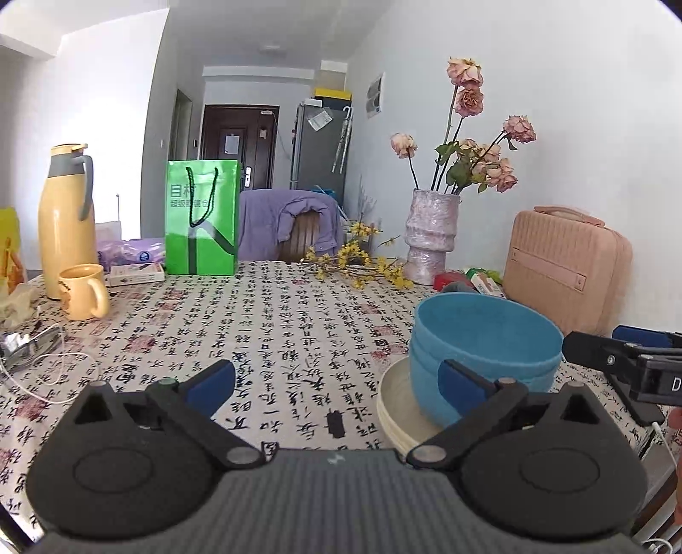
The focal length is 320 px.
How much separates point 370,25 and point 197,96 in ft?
9.00

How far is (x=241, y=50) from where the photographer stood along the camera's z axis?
304.3cm

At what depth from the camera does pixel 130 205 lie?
237.8 cm

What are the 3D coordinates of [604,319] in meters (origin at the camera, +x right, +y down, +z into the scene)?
(0.541, 0.071, 0.476)

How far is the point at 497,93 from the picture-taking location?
89.4cm

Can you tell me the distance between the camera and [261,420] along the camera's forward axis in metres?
0.29

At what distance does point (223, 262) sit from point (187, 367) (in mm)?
390

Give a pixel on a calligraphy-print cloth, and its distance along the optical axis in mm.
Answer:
[273,336], 463 mm

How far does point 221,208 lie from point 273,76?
4312mm

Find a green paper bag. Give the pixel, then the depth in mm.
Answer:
[201, 217], 665 mm

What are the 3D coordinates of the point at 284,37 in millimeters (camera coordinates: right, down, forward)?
(-588, -2750, 2734)

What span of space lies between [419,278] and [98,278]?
0.71 meters

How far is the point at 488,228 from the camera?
1.04 metres

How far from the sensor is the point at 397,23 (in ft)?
5.67

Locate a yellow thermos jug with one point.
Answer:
[66, 222]

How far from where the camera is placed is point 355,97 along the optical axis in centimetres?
280.1

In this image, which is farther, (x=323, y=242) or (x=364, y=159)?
(x=364, y=159)

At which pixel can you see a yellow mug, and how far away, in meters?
(83,292), 0.399 meters

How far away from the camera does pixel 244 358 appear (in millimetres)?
396

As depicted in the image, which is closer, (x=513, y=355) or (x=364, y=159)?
(x=513, y=355)
